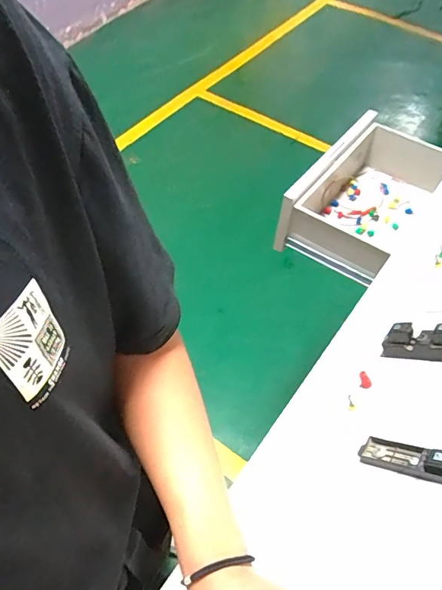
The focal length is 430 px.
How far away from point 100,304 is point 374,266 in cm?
65.9

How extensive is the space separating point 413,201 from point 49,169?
1.047 m

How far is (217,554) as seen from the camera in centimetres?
32.0

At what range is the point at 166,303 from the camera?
0.404 m

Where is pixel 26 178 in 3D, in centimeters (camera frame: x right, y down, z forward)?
(-9.9, -5.8, 22.9)

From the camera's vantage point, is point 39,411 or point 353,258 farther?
point 353,258

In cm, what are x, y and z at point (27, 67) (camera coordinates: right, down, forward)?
(-9.2, -10.7, 22.2)

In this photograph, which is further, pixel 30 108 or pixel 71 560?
pixel 71 560

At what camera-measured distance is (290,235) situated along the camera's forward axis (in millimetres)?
961

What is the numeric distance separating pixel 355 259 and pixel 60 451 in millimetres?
739

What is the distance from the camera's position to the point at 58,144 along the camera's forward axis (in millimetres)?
246

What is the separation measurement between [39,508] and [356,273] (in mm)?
782

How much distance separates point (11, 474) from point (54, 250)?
127 millimetres

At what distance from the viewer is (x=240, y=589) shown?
29.9 centimetres

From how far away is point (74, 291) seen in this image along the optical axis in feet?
0.917

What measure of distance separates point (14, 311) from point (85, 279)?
7.9 centimetres

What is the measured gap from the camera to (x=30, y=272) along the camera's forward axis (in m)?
0.231

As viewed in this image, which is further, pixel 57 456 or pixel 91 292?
pixel 91 292

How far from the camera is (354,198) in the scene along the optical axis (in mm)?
1119

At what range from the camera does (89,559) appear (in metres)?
0.292

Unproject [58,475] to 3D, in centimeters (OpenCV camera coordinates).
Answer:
(-10.2, 11.3, 25.7)

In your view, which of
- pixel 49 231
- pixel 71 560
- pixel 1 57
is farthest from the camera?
pixel 71 560

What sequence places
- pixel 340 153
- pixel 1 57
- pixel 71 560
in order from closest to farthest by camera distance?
pixel 1 57 → pixel 71 560 → pixel 340 153
